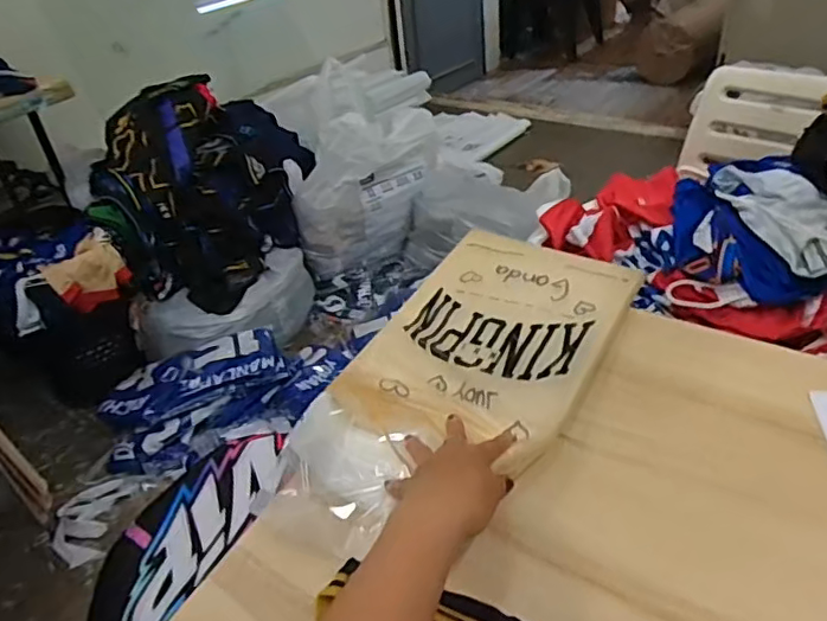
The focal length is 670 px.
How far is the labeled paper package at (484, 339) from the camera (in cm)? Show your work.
Opposite edges: (329, 393), (642, 279)
True span ≈ 35.6 cm
Apparent span = √((642 − 329)² + (393 − 279)²) = 333 px
Depth = focal length × true span ÷ apparent span = 670 × 35.6 ÷ 333 = 71.6 cm
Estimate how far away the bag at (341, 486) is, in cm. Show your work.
Opposite edges: (370, 432), (304, 546)
True span ≈ 11.7 cm
Apparent span = √((370 − 304)² + (546 − 432)²) = 132 px
Depth = focal length × true span ÷ apparent span = 670 × 11.7 ÷ 132 = 59.4 cm
